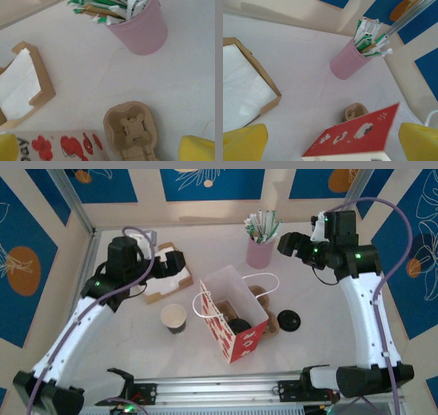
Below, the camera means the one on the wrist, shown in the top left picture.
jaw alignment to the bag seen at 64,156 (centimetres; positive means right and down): (-5.4, 17.5)
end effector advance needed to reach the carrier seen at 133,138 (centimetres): 22.7
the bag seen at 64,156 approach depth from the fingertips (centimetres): 13.7
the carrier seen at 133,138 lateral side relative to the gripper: right
